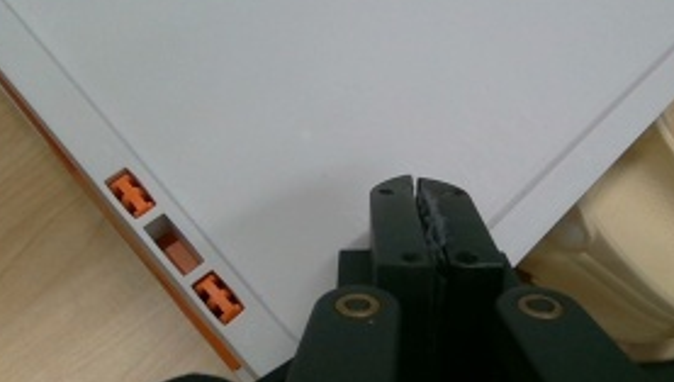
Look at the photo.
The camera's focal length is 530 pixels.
46 cm: is pixel 137,298 farther than that from the camera? Yes or no?
Answer:
No
Is pixel 164,251 in front of pixel 315,57, as seen from the camera? Yes or no?
Answer:
Yes
Where along the depth axis is pixel 541,23, counting from the camera? Answer in centimetres.
Answer:
13.8
distance pixel 541,23 and pixel 169,130
Answer in centimetres.
Answer:
9.7
Give an estimate of the distance between pixel 164,251 and pixel 361,122. Answer in centimetres.
Answer:
4.9
